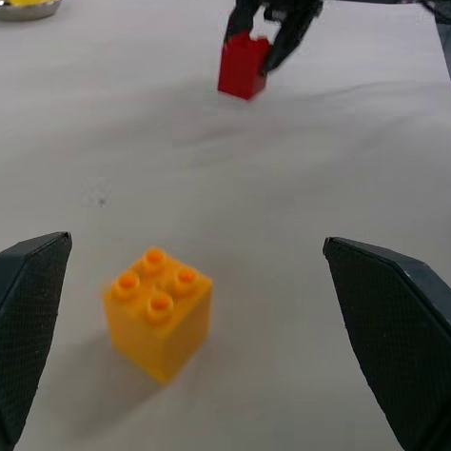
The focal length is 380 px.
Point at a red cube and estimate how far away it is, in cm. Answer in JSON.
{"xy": [243, 60], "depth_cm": 32.9}
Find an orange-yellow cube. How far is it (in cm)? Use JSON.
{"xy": [158, 303], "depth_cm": 14.2}
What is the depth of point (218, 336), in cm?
16.8
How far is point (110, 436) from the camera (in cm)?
13.8
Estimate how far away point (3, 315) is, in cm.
6.3
